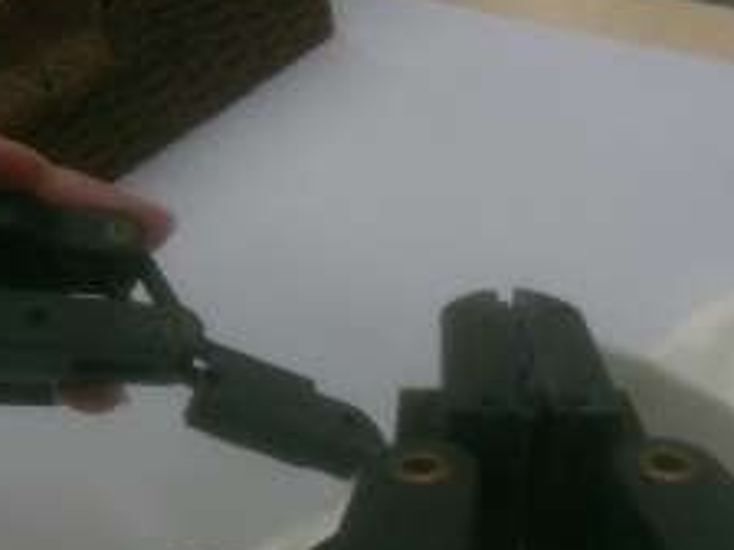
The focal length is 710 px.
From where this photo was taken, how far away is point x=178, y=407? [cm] 30.1 cm
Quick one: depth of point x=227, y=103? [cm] 45.9 cm
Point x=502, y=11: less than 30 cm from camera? no
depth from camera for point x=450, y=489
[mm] 67 mm
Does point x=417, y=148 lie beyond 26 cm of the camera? yes
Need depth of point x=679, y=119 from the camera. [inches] 14.0 in
